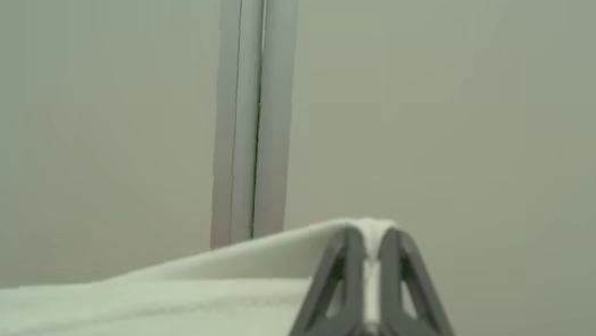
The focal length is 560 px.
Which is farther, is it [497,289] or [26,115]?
[26,115]

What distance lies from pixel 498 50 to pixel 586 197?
0.521 ft

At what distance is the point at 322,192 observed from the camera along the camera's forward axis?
528 millimetres

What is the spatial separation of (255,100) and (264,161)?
0.058m

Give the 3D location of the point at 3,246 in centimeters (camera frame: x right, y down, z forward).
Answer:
(-28.6, 7.8, 57.7)

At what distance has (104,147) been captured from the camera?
1.843ft

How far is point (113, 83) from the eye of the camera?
0.561 metres

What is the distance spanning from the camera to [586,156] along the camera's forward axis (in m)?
0.479

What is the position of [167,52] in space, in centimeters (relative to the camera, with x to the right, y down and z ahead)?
(-12.0, -10.8, 55.3)

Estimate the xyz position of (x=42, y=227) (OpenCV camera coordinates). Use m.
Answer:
(-0.246, 0.059, 0.571)

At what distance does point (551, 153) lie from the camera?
0.486m

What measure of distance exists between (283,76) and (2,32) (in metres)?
0.274

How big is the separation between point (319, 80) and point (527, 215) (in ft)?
0.761

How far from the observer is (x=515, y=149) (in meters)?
0.493

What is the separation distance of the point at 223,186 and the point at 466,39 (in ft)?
0.872

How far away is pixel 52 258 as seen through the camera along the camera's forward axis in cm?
56.9

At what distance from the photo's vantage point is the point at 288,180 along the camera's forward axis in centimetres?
53.4

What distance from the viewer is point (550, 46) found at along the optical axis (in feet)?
1.608

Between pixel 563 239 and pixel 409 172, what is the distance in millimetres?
156
